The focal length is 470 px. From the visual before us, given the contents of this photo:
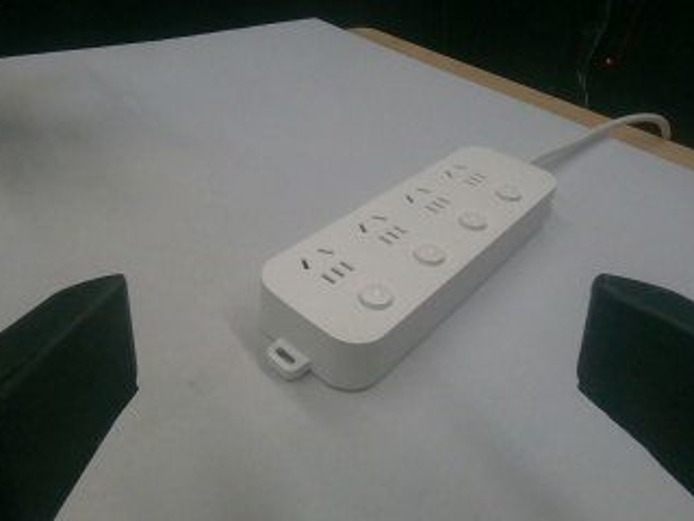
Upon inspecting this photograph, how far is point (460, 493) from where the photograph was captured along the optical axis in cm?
17.6

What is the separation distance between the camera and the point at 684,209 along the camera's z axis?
13.97 inches

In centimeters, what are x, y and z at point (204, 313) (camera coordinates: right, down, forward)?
(-7.0, 2.6, 22.8)

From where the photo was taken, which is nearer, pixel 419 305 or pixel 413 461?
pixel 413 461

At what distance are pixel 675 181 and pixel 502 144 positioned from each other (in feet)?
0.43

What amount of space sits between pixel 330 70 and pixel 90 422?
0.51 meters

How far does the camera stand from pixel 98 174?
1.028 feet

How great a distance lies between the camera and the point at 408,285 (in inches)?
8.43

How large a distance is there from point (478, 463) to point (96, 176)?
11.43 inches

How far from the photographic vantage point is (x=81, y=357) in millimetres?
69

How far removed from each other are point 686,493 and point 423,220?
0.507 ft

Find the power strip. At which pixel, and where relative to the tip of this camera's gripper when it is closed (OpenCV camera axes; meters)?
(410, 261), offset (0.031, -0.006, 0.115)

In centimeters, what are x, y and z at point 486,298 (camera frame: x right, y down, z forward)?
(7.4, 2.0, 25.9)

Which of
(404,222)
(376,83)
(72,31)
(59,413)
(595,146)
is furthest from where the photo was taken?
(72,31)

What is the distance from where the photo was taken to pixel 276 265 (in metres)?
0.21

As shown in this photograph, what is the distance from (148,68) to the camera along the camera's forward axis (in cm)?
48.0

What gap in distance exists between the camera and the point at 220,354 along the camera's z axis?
0.690 feet

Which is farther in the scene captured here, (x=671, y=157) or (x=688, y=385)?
(x=671, y=157)
